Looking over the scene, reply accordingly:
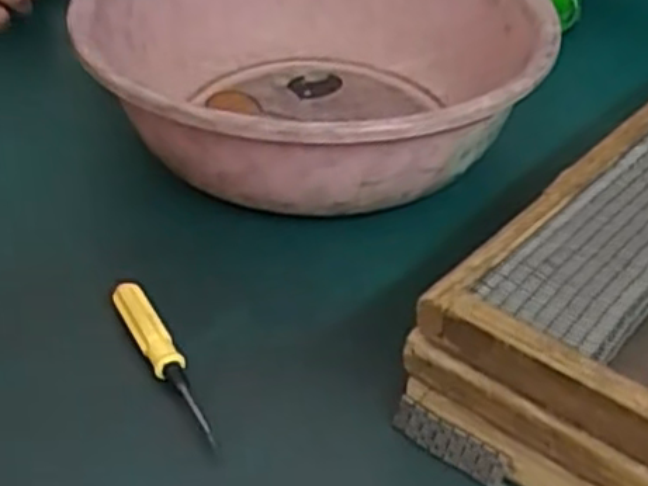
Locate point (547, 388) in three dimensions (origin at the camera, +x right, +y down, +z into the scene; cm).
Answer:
(9.1, 5.9, 36.8)

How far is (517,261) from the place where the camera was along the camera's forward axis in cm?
41.6

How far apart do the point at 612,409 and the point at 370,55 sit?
42.5 cm

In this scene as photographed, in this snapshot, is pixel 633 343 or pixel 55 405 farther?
pixel 55 405

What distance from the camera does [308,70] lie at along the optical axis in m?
0.696

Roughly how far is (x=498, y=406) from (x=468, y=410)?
20 millimetres

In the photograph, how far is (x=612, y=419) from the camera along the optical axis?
350 mm

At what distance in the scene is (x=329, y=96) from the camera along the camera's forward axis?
27.32 inches

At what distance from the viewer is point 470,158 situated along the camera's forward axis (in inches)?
22.01

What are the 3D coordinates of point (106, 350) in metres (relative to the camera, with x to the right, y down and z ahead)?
(-0.115, 0.057, 0.489)

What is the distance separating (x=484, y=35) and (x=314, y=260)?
0.240 meters

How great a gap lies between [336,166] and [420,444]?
0.168m

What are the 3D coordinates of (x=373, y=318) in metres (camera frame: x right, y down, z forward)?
(0.027, 0.041, 0.500)

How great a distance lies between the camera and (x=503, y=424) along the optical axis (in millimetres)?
395

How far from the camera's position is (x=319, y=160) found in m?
0.512

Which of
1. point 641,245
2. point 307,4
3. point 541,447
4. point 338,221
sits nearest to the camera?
point 541,447

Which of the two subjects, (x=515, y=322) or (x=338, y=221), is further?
(x=338, y=221)

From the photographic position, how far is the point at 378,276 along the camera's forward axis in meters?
0.529

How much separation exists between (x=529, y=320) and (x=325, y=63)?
1.236 ft

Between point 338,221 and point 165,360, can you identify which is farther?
point 338,221

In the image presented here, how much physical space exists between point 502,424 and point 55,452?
0.682ft

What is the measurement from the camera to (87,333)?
0.500m

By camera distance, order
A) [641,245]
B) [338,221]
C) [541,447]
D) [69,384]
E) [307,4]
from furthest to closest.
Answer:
[307,4] > [338,221] > [69,384] > [641,245] > [541,447]
